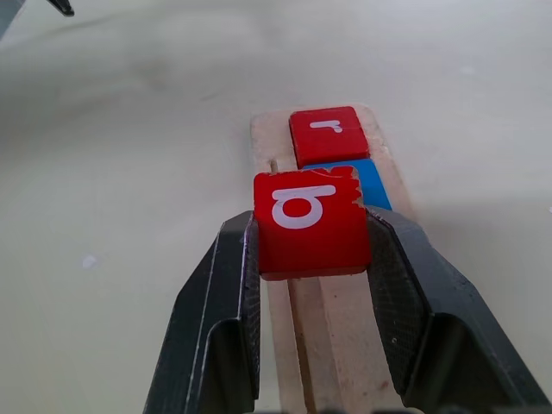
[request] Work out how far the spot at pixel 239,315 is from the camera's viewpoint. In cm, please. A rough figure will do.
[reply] That's 6 centimeters.
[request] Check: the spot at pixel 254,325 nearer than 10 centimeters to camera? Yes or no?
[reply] yes
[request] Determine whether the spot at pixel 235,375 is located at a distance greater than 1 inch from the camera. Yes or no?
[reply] yes
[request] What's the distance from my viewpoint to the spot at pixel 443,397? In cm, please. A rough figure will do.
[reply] 6 centimeters.
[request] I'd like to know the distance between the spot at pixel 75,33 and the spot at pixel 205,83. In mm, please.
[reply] 120 millimeters
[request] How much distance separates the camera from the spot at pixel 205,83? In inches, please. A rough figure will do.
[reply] Maybe 8 inches.
